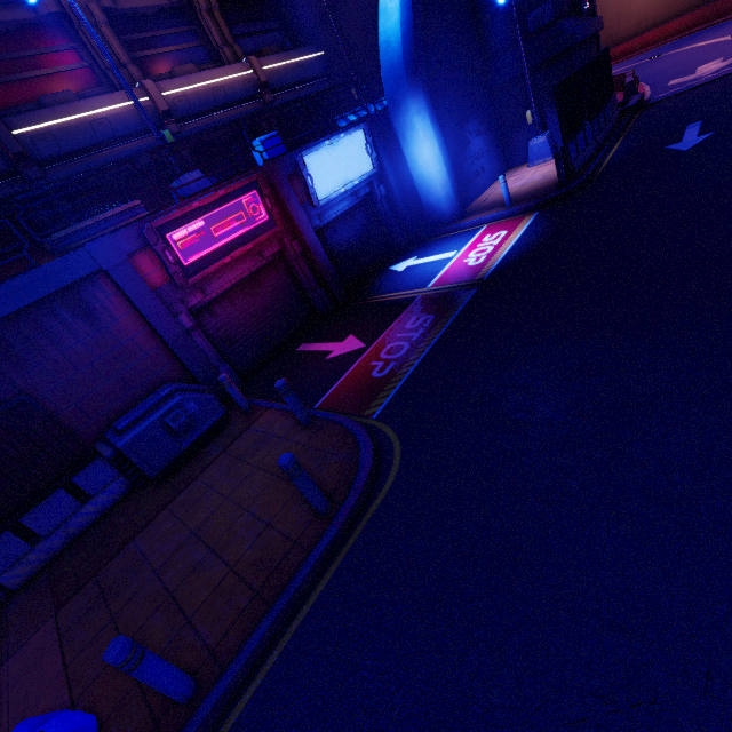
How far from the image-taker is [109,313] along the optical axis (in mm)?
8359

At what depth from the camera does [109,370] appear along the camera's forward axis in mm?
8383

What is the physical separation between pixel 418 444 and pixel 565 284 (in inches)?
186

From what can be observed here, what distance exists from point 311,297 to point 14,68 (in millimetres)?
11676

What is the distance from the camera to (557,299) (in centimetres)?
714

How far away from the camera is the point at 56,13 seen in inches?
475

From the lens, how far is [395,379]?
7410mm

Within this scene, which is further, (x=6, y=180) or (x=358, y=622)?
(x=6, y=180)

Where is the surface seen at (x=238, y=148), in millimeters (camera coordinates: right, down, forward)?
(-5842, -9981, 16766)

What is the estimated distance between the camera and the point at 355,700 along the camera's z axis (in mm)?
3305

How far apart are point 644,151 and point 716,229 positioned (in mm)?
7371

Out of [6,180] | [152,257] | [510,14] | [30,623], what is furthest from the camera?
[510,14]

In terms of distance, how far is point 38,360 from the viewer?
7531 millimetres

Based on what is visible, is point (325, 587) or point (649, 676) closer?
point (649, 676)

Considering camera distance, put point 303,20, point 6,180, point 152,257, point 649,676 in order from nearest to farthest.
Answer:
point 649,676, point 152,257, point 6,180, point 303,20

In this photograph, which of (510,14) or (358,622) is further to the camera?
(510,14)

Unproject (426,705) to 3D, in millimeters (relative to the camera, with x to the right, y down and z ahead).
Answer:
(502, 2834, 3059)

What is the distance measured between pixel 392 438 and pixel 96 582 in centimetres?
543

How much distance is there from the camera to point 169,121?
1362 cm

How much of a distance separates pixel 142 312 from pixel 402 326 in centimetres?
619

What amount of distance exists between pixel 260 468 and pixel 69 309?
555cm

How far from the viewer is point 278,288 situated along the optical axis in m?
12.1

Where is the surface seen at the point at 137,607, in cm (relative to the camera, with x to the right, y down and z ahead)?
(-321, 341, 516)
